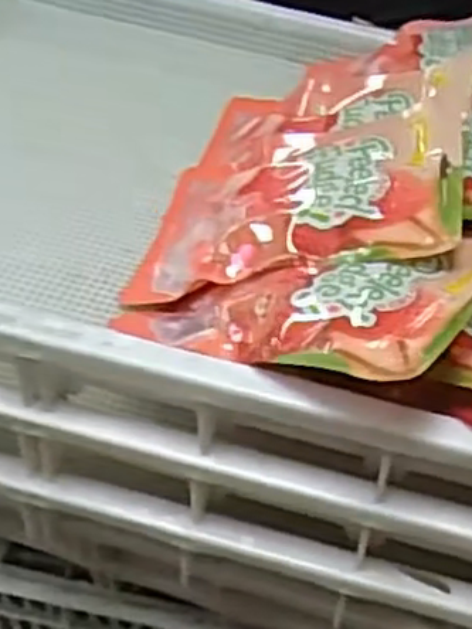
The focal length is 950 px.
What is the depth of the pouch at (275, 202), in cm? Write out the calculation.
Endpoints: (119, 297), (459, 234)
Real span ≈ 21.7 cm
Span in pixels = √((459 - 119)² + (297 - 234)²) = 346 px
Distance = focal length × real span / span in pixels = 950 × 21.7 / 346 = 59.6 cm
